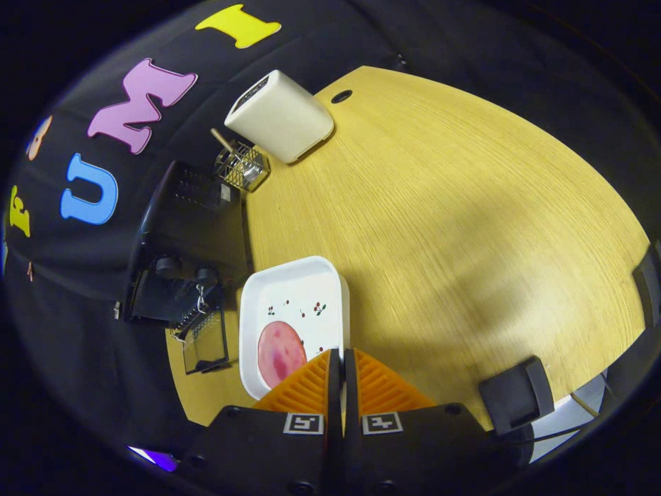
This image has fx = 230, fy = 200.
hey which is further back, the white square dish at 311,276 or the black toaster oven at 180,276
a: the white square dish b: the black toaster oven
b

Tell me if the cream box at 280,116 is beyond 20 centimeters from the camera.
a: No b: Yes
b

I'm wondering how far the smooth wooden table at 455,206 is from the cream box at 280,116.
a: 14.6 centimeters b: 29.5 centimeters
b

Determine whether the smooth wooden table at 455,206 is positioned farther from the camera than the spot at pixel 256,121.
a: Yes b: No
b

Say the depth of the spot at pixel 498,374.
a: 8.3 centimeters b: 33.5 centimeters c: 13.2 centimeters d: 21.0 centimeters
c

